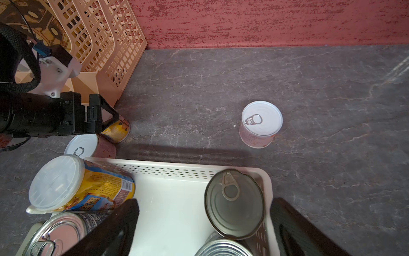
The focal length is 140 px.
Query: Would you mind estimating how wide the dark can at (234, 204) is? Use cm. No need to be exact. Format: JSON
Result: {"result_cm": 7}
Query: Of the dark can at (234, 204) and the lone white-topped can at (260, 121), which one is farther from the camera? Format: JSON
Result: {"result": "lone white-topped can"}
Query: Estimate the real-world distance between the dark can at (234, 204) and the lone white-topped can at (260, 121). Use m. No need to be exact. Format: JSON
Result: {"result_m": 0.16}
